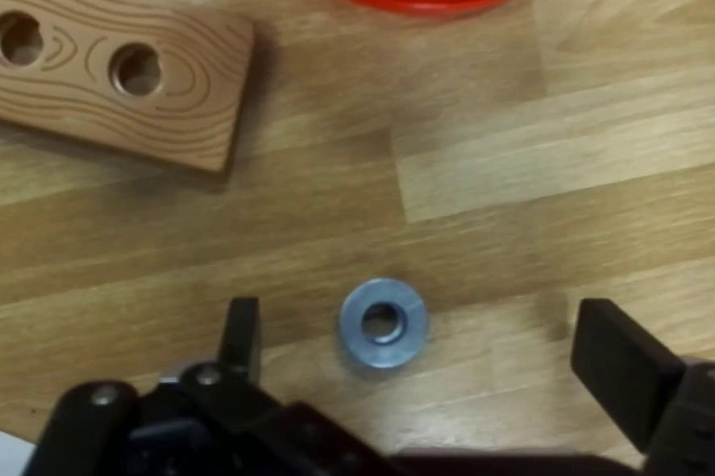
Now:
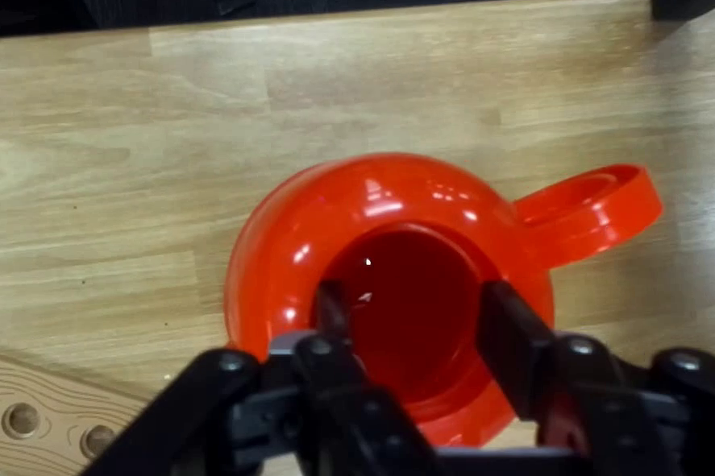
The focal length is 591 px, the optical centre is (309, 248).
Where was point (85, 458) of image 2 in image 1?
out of view
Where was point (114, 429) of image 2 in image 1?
[41, 22]
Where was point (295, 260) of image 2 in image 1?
out of view
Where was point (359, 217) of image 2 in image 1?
out of view
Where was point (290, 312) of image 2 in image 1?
out of view
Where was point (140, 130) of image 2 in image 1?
out of view
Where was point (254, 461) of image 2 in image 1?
on the gripper
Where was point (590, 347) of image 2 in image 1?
on the gripper
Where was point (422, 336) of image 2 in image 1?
out of view
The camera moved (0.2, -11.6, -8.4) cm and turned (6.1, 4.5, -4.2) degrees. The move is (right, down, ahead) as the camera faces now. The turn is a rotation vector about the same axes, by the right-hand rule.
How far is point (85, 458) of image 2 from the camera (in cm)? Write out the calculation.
Same point in image 1: out of view, so can't triangulate
Depth by eye ≈ 22.7 cm
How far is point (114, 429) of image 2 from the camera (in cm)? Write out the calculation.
Same point in image 1: (41, 22)
Lens distortion: small
With the camera's turn undone = (41, 22) rotated by (-6.1, -4.5, 4.2) degrees = (9, 64)
Shift in y = 64 − 429 = -365 px
Pixels from centre = 64 − 248 = -184 px
Depth = (focal length × move down − pixels from centre × move ahead) ÷ shift = (591 × (-11.6) − (-184) × (-8.4)) ÷ (-365) = (-6855.6 − 1545.6) ÷ (-365) = -8401.2 ÷ (-365) = 23.0 cm
